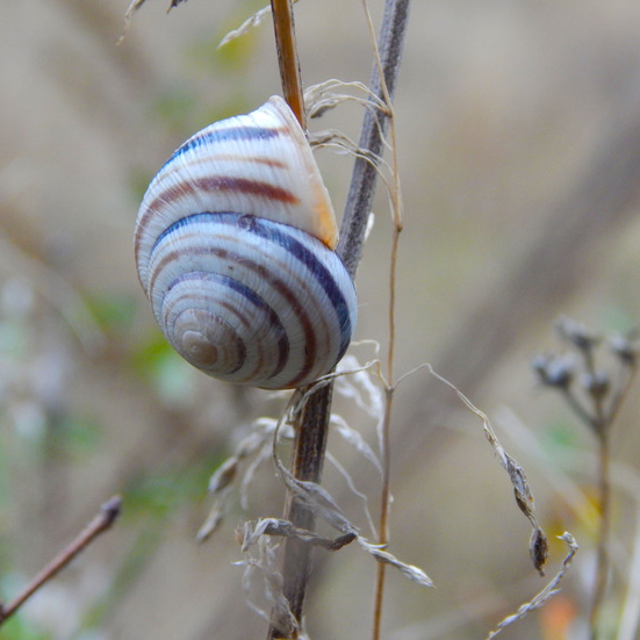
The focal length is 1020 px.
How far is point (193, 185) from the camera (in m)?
0.080
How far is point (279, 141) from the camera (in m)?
0.076
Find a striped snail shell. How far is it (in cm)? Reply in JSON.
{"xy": [246, 253], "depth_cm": 7.8}
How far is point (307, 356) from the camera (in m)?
0.076
